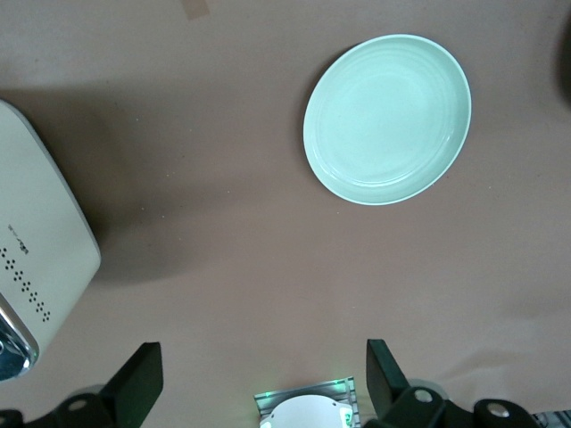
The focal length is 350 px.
Q1. The cream toaster near [35, 259] — depth?
A1. ~337 millimeters

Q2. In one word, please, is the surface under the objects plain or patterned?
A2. Plain

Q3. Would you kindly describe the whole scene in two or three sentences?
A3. The camera looks down on a mostly empty greyish-brown surface with a round, pale green plate towards the upper right. A cream-coloured appliance with rows of small dark dots and a shiny metallic end is partly visible on the left. Black gripper parts reach in from the bottom, with a white rounded object between them.

Q4. Distance from camera: which is greater, point [46, 178] or point [376, 364]?
A4. Point [46, 178]

Q5. In this picture, how far from the camera is point [396, 247]?
A5. ~516 millimeters

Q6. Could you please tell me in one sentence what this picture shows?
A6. A pale green plate lies on a plain greyish-brown surface, with part of a cream-coloured appliance at the left edge and dark gripper parts along the bottom.

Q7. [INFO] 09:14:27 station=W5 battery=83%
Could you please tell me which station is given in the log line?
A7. Station W5

